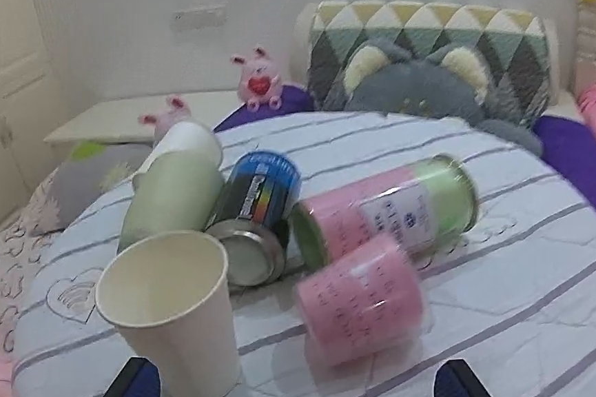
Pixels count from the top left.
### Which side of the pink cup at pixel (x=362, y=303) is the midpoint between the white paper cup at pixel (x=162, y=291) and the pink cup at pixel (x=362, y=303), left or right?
left

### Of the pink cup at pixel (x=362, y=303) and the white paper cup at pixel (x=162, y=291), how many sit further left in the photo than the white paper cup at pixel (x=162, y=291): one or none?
none

